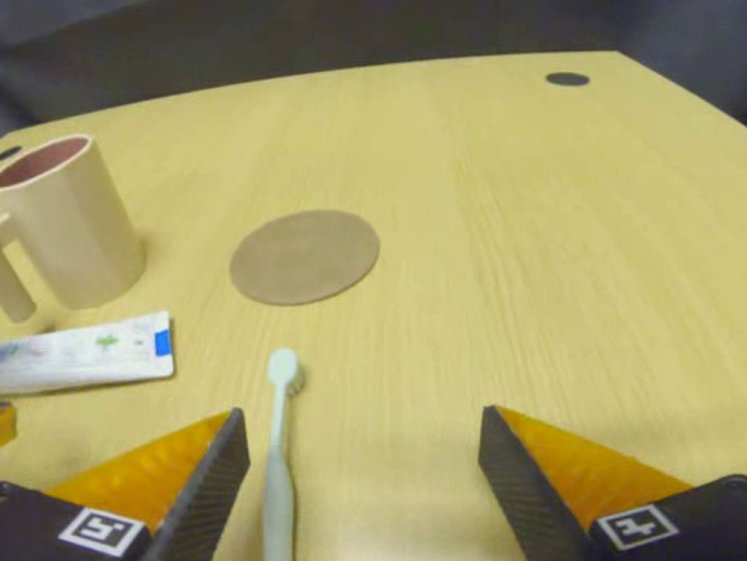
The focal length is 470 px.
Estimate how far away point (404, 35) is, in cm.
60.4
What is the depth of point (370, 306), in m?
0.232
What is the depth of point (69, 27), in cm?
60.3
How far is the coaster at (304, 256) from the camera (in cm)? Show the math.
Actual span: about 9.2 cm
Opposite edges: (230, 276), (380, 238)
Apparent span = sqrt((380 - 230)^2 + (276 - 238)^2) = 155 px
Distance = focal length * actual span / apparent span = 470 * 9.2 / 155 = 27.9 cm
